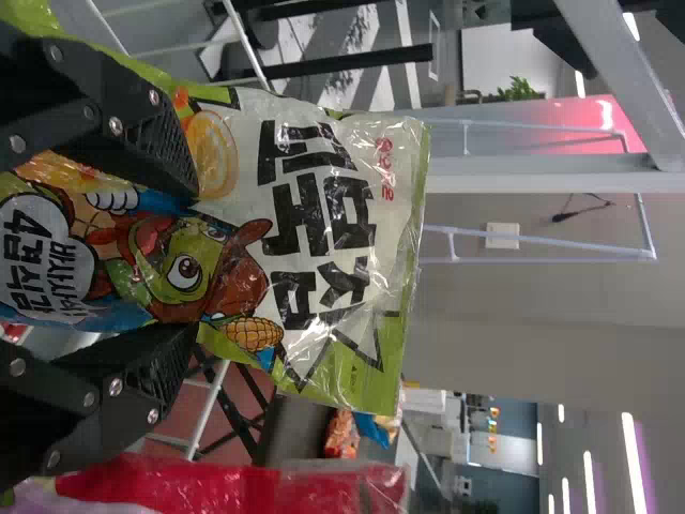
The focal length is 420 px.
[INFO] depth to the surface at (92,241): 6 inches.
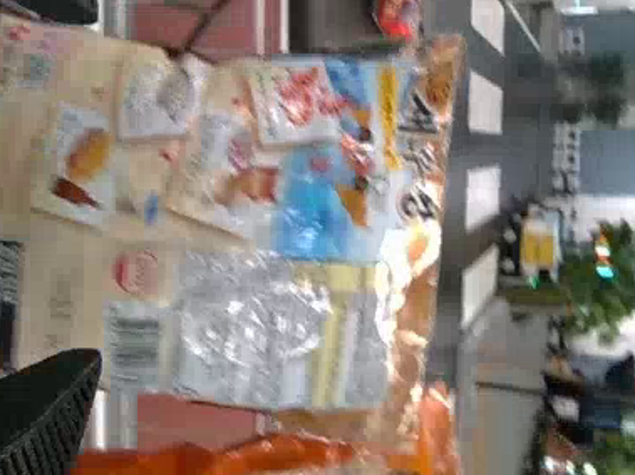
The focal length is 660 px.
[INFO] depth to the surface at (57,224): 9 inches.
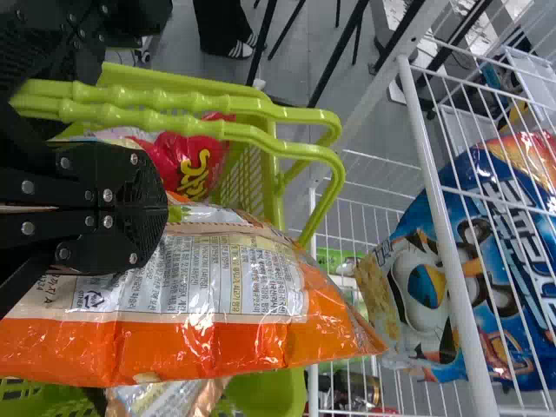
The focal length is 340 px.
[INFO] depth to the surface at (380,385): 27 inches.
